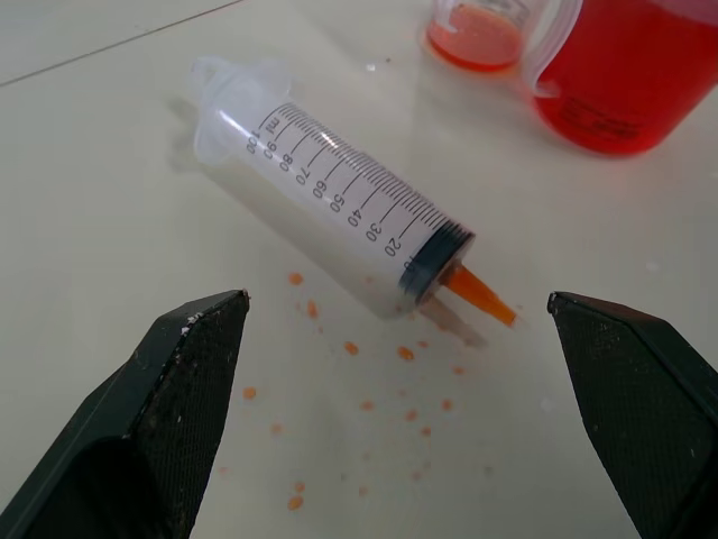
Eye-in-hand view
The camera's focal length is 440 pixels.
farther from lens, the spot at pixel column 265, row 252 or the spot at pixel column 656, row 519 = spot at pixel column 265, row 252
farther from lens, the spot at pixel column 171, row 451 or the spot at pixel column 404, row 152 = spot at pixel column 404, row 152
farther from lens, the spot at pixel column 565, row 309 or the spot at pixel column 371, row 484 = spot at pixel column 371, row 484
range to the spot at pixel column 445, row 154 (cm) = 22.9
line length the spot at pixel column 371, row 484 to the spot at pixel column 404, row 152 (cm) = 15.7
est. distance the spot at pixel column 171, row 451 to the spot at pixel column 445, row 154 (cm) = 20.1
